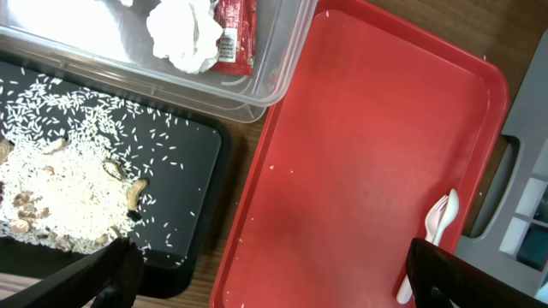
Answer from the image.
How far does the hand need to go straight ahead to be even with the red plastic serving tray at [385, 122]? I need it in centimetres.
25.6 centimetres or so.

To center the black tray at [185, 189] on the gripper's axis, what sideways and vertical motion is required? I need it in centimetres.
To line the gripper up with the black tray at [185, 189] in its own frame, it should move 9.7 centimetres to the left and 9.5 centimetres down.

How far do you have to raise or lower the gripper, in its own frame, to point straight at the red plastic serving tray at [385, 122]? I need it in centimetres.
The gripper's vertical error to the red plastic serving tray at [385, 122], expressed in its own frame, is 4.3 centimetres down.

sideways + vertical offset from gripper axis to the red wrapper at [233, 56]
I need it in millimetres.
Aligning the claw with the red wrapper at [233, 56] in the gripper's own frame takes 42 millimetres to the left and 37 millimetres up.

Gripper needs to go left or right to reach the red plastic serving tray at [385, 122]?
Right, judging by the image.

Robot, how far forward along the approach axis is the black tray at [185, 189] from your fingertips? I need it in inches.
Around 7.2 inches forward.

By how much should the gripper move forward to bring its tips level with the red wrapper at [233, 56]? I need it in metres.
That'd be 0.229 metres.

